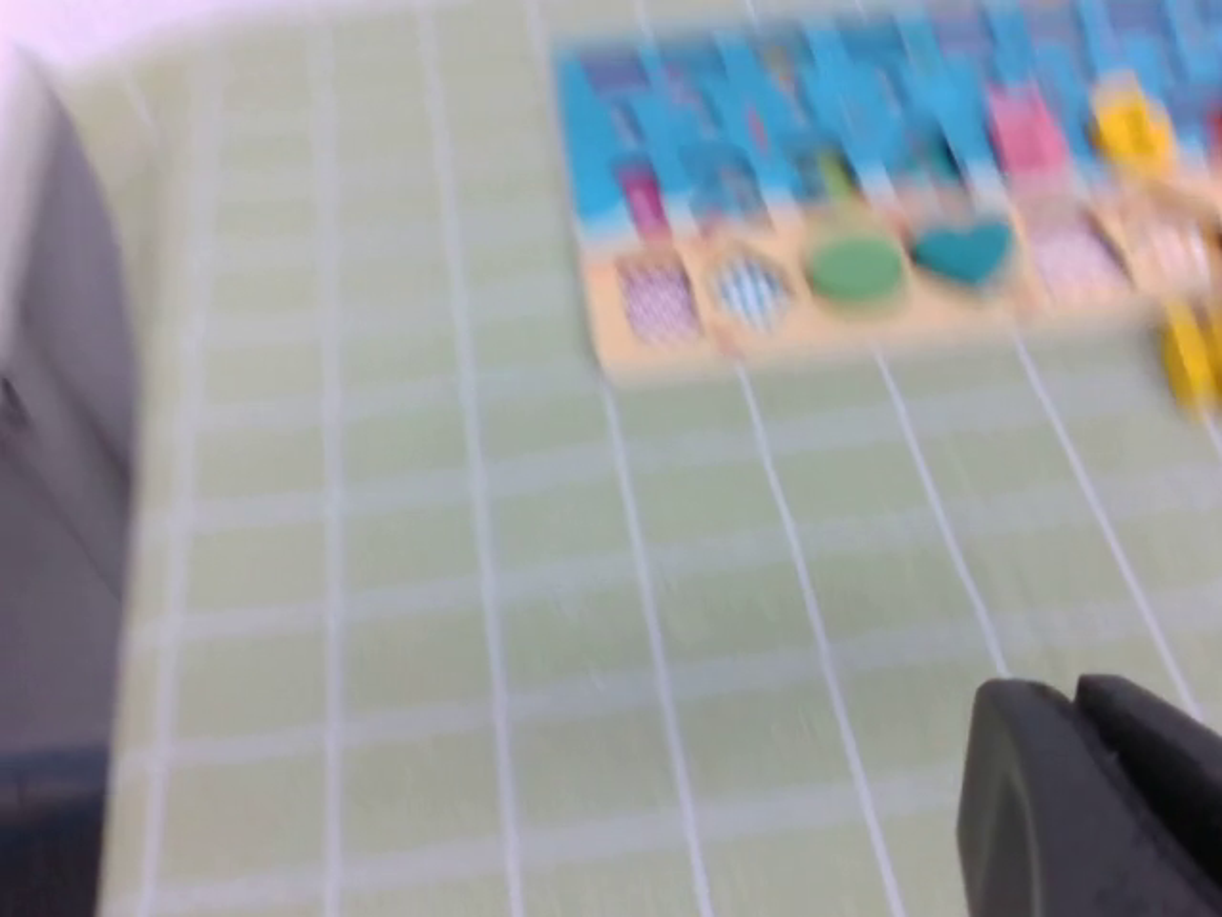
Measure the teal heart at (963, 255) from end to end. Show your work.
Physical size ≈ 3.2 cm
Edges: (918, 264), (1010, 247)
Size in pixels = √((1010 − 918)² + (264 − 247)²) = 94 px
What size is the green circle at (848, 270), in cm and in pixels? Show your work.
Physical size ≈ 3.3 cm
Edges: (806, 270), (902, 270)
Size in pixels = 902 − 806 = 96 px
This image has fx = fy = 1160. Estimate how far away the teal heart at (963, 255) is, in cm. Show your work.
Depth = focal length × physical size ÷ size in pixels = 1160 × 3.2 ÷ 94 = 39.5 cm
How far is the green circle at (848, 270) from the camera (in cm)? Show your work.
Depth = focal length × physical size ÷ size in pixels = 1160 × 3.3 ÷ 96 = 39.9 cm
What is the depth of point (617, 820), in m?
0.304
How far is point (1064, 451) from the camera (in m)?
0.369
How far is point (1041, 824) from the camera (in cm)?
8.5
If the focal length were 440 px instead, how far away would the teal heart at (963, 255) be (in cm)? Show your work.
Depth = focal length × physical size ÷ size in pixels = 440 × 3.2 ÷ 94 = 15.0 cm
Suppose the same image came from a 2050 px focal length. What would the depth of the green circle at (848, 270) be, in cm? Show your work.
Depth = focal length × physical size ÷ size in pixels = 2050 × 3.3 ÷ 96 = 70.5 cm
